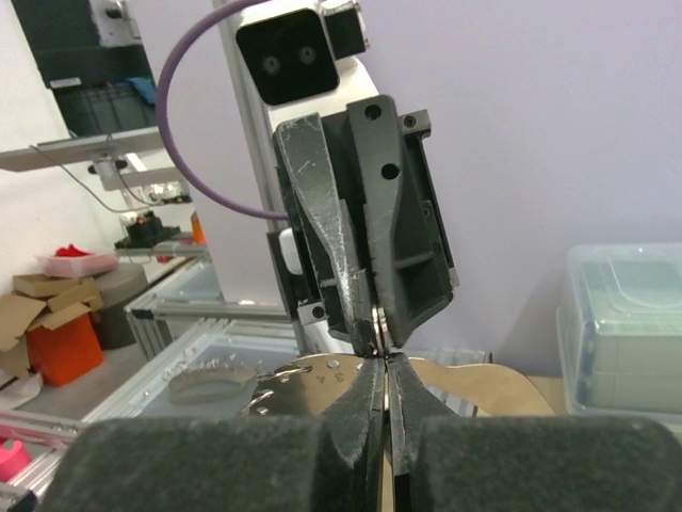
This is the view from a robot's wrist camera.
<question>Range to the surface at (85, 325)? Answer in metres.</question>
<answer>2.329</answer>
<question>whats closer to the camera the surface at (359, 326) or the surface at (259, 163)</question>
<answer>surface at (359, 326)</answer>
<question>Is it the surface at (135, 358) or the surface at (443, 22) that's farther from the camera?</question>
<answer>surface at (135, 358)</answer>
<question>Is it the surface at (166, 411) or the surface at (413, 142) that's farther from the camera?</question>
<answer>surface at (166, 411)</answer>
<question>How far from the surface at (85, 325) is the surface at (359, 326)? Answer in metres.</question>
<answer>2.508</answer>
